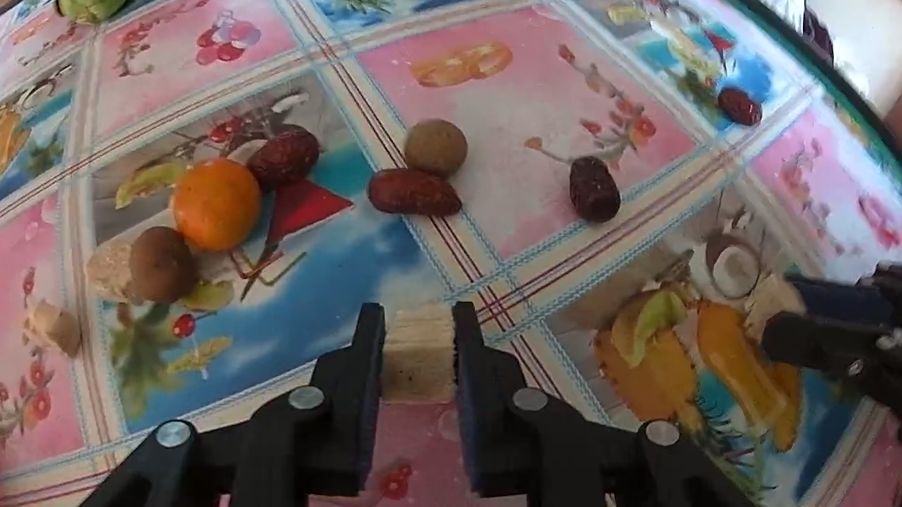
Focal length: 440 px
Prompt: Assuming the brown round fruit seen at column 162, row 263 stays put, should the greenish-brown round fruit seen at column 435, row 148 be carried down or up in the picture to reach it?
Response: down

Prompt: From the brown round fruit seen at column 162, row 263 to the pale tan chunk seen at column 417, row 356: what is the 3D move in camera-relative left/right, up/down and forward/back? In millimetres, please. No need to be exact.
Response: right: 84, down: 20, back: 18

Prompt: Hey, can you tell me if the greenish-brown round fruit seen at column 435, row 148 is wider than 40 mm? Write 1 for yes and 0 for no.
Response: 0

